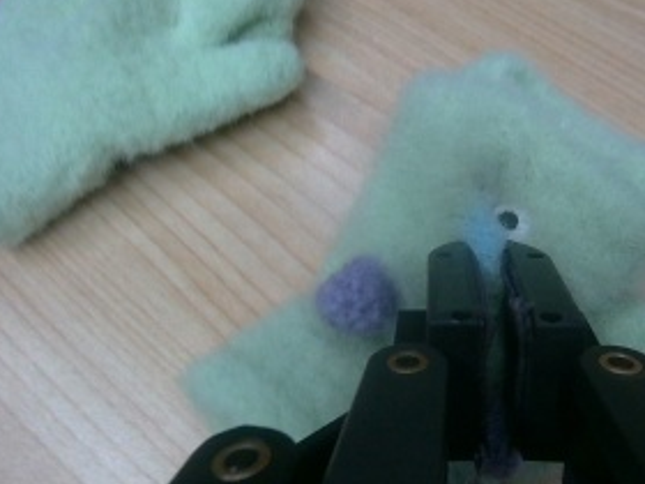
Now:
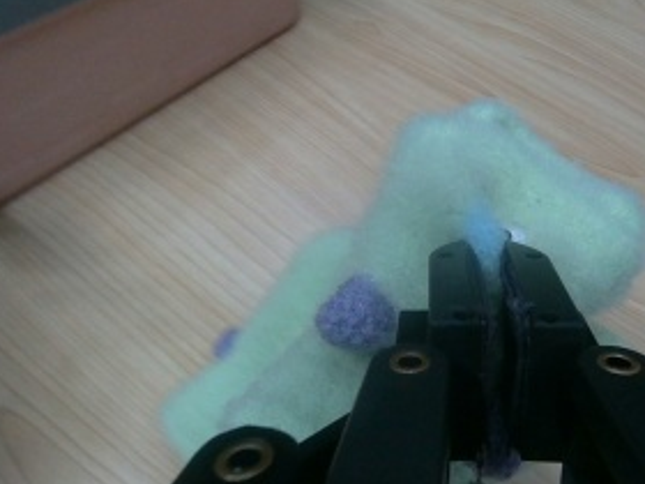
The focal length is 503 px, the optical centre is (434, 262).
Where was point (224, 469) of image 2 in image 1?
on the gripper
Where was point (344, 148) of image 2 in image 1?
out of view
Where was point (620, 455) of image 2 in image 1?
on the gripper
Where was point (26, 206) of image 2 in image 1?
out of view
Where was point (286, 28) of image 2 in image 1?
out of view
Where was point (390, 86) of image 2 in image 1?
out of view
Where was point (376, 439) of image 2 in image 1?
on the gripper
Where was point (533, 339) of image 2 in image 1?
on the gripper
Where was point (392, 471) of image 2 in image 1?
on the gripper
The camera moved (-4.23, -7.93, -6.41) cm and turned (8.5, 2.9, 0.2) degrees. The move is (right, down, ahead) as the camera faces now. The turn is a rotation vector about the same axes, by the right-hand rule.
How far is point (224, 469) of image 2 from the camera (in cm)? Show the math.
In image 1: it moves with the camera, so can't triangulate
Depth by eye ~ 5.7 cm
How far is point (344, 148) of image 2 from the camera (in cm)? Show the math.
In image 1: out of view, so can't triangulate
Depth by eye ~ 27.7 cm
